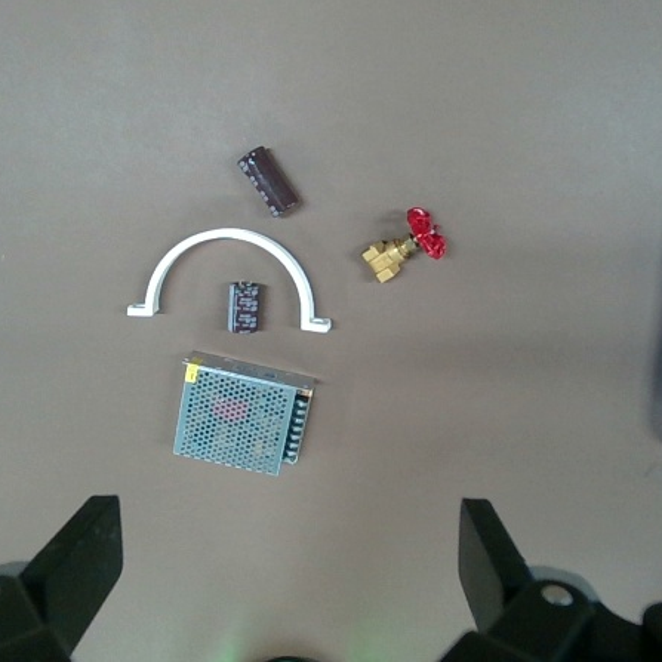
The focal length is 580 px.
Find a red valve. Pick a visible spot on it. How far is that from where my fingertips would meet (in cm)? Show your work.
Where the fingertips would meet: at (290, 529), depth ≈ 16.4 cm
Red valve: at (425, 233), depth ≈ 51.2 cm
Forward = object depth − fingertip depth = 51.2 − 16.4 = 34.8 cm
Right of the fingertips ≈ 9.9 cm
Down from the fingertips ≈ -13.3 cm
Straight-line distance = √(forward² + right² + down²) = √(34.8² + 9.9² + (-13.3)²) = 38.5 cm
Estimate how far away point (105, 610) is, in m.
0.665
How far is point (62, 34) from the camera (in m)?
0.527
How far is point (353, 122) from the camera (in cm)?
53.5
